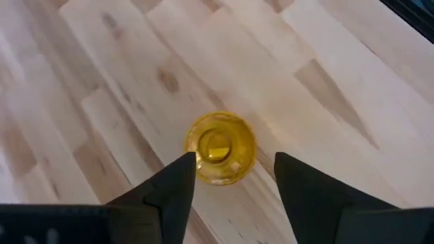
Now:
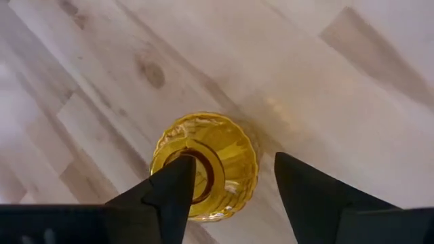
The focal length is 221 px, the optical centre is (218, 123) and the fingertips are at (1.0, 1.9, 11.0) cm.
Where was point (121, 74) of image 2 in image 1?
[143, 78]
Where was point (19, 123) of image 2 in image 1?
[44, 104]
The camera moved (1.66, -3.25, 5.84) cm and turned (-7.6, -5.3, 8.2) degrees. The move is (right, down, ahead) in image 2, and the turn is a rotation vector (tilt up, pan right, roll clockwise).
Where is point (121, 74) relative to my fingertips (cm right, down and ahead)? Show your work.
Match in image 1: (143, 78)
Lens distortion: small
With the camera's turn undone = (143, 78) rotated by (7.6, 5.3, -8.2) degrees = (155, 58)
Disparity in x = 155 - 121 = 34 px
Pixels from centre = 155 - 218 = -63 px
Depth = (focal length * move right - pixels from centre * move ahead) / disparity = (221 * 1.66 - (-63) * 5.84) / 34 = (366.86 - (-367.92)) / 34 = 734.78 / 34 = 21.6 cm
Right of the camera = (x - centre x) * depth / focal length = (121 - 218) * 21.6 / 221 = -9.5 cm
Down from the camera = (y - centre y) * depth / focal length = (74 - 123) * 21.6 / 221 = -4.8 cm
From the fingertips = (right, down, depth) - fingertips = (-9.5, -4.8, 21.6) - (1.0, 1.9, 11.0) = (-10.5, -6.7, 10.6) cm
Would closing now pinch that exact spot? no
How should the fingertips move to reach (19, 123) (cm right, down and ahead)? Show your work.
Match in image 1: (44, 104)
Lens distortion: small
With the camera's turn undone = (44, 104) rotated by (7.6, 5.3, -8.2) degrees = (70, 99)
Disparity in x = 70 - 19 = 51 px
Pixels from centre = 70 - 218 = -148 px
Depth = (focal length * move right - pixels from centre * move ahead) / disparity = (221 * 1.66 - (-148) * 5.84) / 51 = (366.86 - (-864.32)) / 51 = 1231.18 / 51 = 24.1 cm
Right of the camera ~ -22.1 cm
Down from the camera ~ 0.0 cm
From the fingertips = (right, down, depth) - fingertips = (-22.1, 0.0, 24.1) - (1.0, 1.9, 11.0) = (-23.1, -1.9, 13.1) cm
Would closing now pinch that exact spot? no
